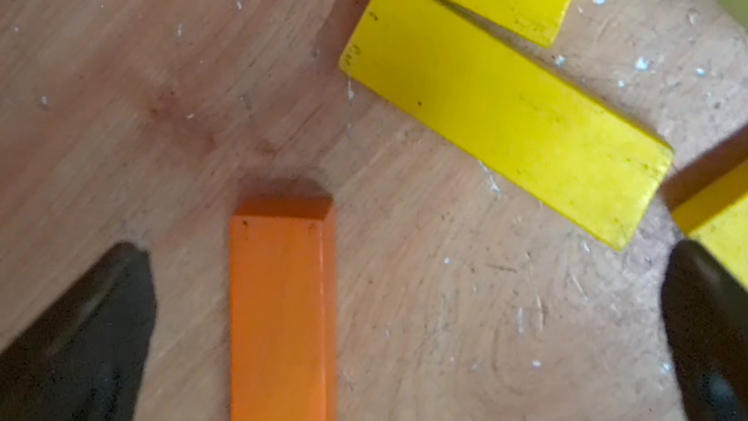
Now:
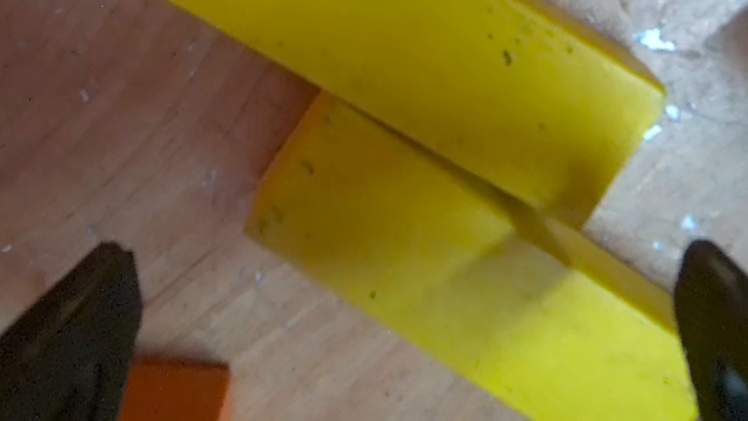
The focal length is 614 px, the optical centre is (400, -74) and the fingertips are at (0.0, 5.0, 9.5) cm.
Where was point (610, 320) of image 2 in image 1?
[580, 112]
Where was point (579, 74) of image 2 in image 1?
out of view
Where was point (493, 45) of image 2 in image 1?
out of view
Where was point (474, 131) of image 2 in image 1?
out of view
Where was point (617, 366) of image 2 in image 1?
[591, 149]
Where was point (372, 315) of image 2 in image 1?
[421, 123]
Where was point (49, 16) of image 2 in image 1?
out of view
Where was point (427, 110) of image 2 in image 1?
out of view
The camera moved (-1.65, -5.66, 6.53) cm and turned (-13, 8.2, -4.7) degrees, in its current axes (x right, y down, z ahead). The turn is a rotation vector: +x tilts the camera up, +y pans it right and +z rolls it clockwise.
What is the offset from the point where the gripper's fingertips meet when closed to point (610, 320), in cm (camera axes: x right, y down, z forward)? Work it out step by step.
Match in image 1: (580, 112)
Lens distortion: small
Without the rotation = (580, 112) rotated by (13, -8.2, 4.7) degrees = (473, -26)
Disparity in y = -26 − 320 = -346 px
Pixels from centre = -26 − (-74) = 48 px
Depth = (focal length × move down − pixels from centre × move ahead) / disparity = (614 × (-5.66) − 48 × 6.53) / (-346) = (-3475.24 − 313.44) / (-346) = -3788.68 / (-346) = 10.9 cm
Right of the camera ≈ 3.8 cm
Down from the camera ≈ 6.5 cm
From the fingertips = (right, down, depth) − fingertips = (3.8, 6.5, 10.9) − (0.0, 5.0, 9.5) = (3.8, 1.5, 1.4) cm
Between the fingers? no
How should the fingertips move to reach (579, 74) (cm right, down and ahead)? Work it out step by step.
Match in image 1: out of view, so can't triangulate
Depth ≈ 10.4 cm
Right of the camera = (x − centre x) × depth / focal length = (579 − 400) × 10.4 / 614 = 3.0 cm
Down from the camera = (y − centre y) × depth / focal length = (74 − (-74)) × 10.4 / 614 = 2.5 cm
From the fingertips = (right, down, depth) − fingertips = (3.0, 2.5, 10.4) − (0.0, 5.0, 9.5) = (3.0, -2.5, 0.9) cm
Between the fingers? no
